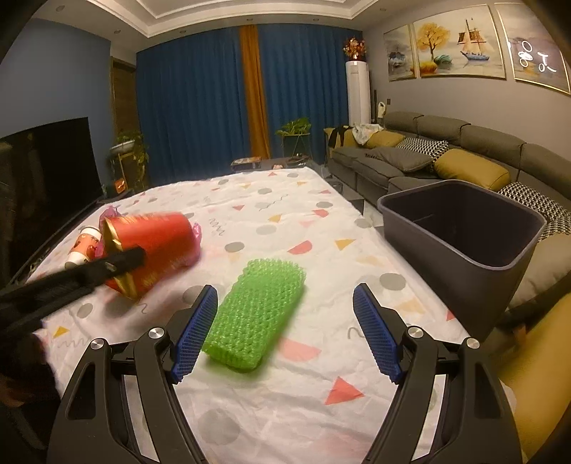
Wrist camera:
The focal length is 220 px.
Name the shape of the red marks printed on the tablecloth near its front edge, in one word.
Triangle
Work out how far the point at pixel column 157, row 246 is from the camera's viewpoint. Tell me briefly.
0.17m.
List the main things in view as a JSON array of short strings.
["green cloth", "table with patterned white tablecloth", "dark bin", "sofa", "yellow cushions", "blue curtains", "wall pictures", "television", "potted plant", "red and yellow object", "black gripper fingers"]
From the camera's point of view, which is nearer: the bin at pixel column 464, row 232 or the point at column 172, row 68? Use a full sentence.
The nearer one is the bin at pixel column 464, row 232.
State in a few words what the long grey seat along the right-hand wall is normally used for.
Sitting and relaxing
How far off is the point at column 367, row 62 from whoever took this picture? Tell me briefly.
About 2.55m.
